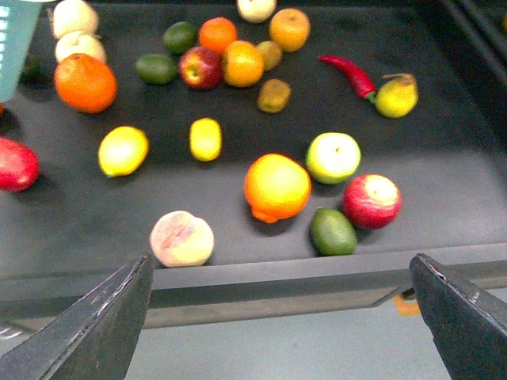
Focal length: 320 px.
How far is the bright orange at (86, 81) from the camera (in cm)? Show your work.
Real size ≈ 9.0 cm
Edge pixels: (73, 108), (97, 59)
Size in the image = √((97 - 73)² + (108 - 59)²) = 55 px
Distance from the camera = focal length · real size / size in the image = 320 · 9.0 / 55 = 52.4 cm
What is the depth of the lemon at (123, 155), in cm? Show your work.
Real size ≈ 7.9 cm
Edge pixels: (123, 126), (123, 175)
Size in the image = 175 - 126 = 49 px
Distance from the camera = focal length · real size / size in the image = 320 · 7.9 / 49 = 51.6 cm
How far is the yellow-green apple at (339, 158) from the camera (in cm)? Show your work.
Real size ≈ 8.3 cm
Edge pixels: (306, 158), (360, 158)
Size in the image = 360 - 306 = 54 px
Distance from the camera = focal length · real size / size in the image = 320 · 8.3 / 54 = 49.2 cm
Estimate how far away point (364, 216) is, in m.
0.431
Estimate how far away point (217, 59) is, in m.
0.588
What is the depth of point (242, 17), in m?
0.722
